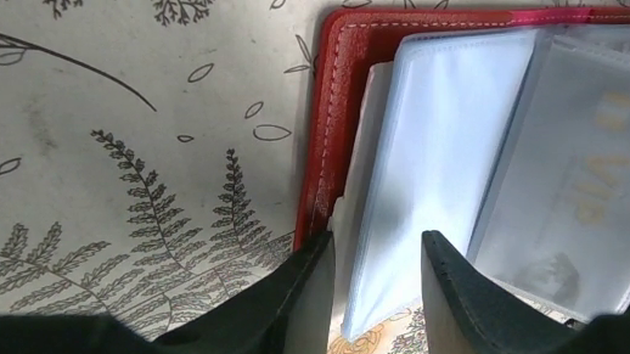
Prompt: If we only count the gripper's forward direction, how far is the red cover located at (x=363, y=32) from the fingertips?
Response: 0.020 m

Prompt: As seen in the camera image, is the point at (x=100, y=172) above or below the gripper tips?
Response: above

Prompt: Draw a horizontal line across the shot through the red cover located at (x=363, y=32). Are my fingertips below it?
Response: yes

